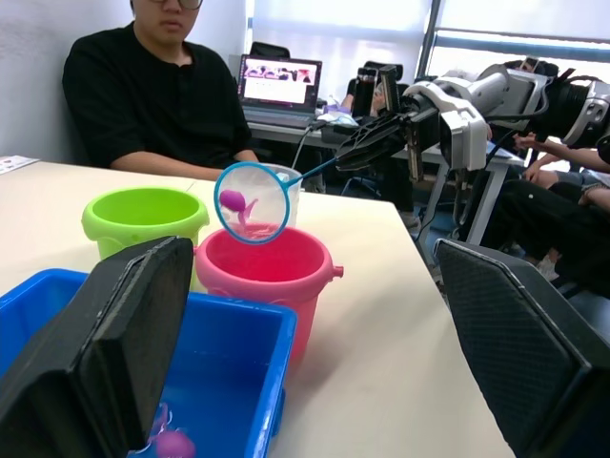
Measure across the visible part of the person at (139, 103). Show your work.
Real size: about 44.3 cm
Opposite edges: (77, 129), (227, 67)
Apparent size = sqrt((227 - 77)^2 + (129 - 67)^2) = 162 px
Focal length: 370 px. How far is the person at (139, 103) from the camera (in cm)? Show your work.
Distance from the camera = focal length * real size / apparent size = 370 * 44.3 / 162 = 101.2 cm
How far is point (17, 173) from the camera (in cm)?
71.0
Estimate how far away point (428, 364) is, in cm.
36.1
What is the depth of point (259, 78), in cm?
145.0
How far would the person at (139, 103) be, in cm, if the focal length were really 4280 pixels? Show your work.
Distance from the camera = focal length * real size / apparent size = 4280 * 44.3 / 162 = 1170.4 cm
